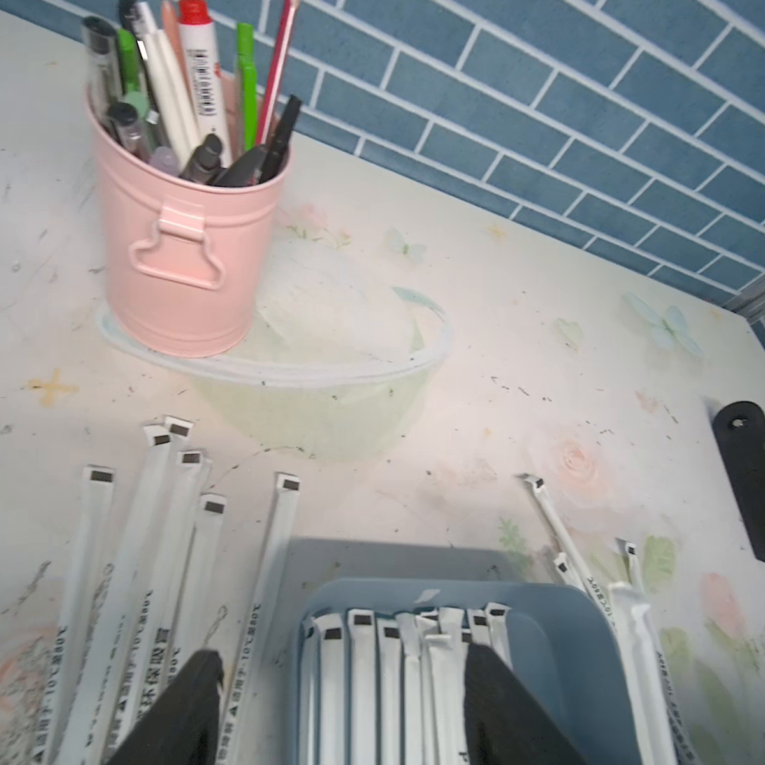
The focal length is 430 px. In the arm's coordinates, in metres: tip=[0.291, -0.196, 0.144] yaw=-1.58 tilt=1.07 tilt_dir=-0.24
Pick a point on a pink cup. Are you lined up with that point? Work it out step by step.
Pink cup: at (186, 234)
Where the gripper would land if it went straight down: (230, 675)
Error right in the image ≈ -0.057 m
Error up in the image ≈ 0.157 m
Image right, in the arm's axes = (cos(yaw), sin(yaw)) = (cos(-1.58), sin(-1.58)) = (-0.009, -1.000)
Image up, in the arm's axes = (-sin(yaw), cos(yaw)) = (1.000, -0.009)
Move = error right · image right + error up · image up = -0.057 · (-0.009, -1.000) + 0.157 · (1.000, -0.009) = (0.158, 0.056) m
New position = tip + move = (0.291, -0.196) + (0.158, 0.056) = (0.449, -0.140) m
Length of the move = √(0.158² + 0.056²) = 0.168 m
Lined up (within 0.02 m)? 0.168 ≥ 0.02, so no
